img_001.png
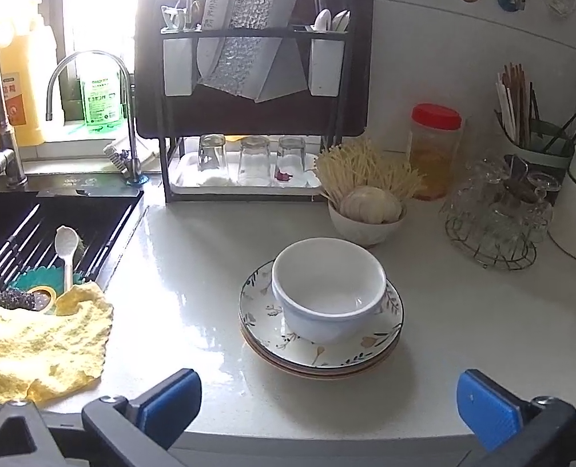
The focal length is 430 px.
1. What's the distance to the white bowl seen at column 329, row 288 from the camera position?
about 500 mm
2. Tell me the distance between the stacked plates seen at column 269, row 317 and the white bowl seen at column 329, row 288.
about 79 mm
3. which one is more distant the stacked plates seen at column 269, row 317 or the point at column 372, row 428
the stacked plates seen at column 269, row 317
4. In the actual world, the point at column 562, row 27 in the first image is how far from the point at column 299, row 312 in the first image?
about 762 mm
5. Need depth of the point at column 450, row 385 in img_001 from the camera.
about 435 mm
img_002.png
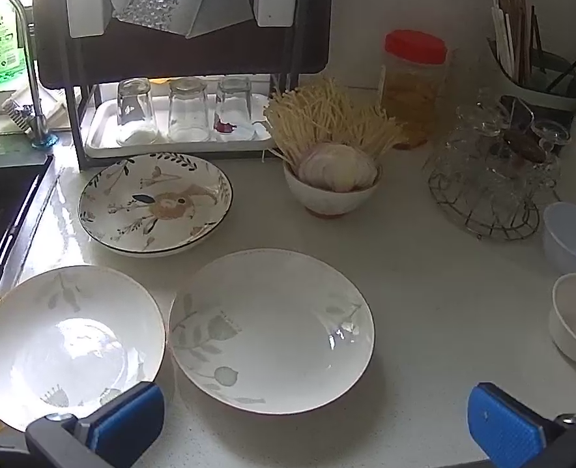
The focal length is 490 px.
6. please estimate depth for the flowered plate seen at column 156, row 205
about 570 mm
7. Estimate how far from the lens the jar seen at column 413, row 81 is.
about 670 mm
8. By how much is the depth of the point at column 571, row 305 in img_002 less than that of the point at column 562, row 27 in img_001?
153 mm
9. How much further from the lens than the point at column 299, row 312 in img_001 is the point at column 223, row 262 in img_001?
about 187 mm
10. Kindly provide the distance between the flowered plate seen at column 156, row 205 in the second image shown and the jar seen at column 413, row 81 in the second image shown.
about 396 mm
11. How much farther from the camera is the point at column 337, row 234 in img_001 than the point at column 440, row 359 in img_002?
212 mm
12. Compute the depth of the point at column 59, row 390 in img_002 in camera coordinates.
about 385 mm
